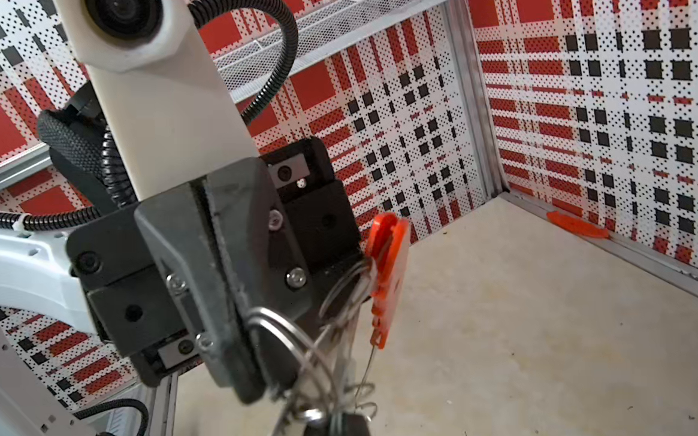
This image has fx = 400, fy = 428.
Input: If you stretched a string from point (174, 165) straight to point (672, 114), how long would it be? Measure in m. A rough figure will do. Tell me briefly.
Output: Between point (174, 165) and point (672, 114), the distance is 0.58 metres.
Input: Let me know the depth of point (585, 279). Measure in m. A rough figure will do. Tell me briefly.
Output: Looking through the camera, point (585, 279) is about 0.58 metres away.
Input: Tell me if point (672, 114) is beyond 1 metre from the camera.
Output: Nope.
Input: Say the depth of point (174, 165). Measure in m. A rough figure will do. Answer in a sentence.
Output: From where the picture was taken, point (174, 165) is about 0.15 metres away.
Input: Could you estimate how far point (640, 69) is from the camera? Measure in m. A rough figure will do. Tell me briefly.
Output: Along the camera's viewing axis, point (640, 69) is 0.51 metres out.
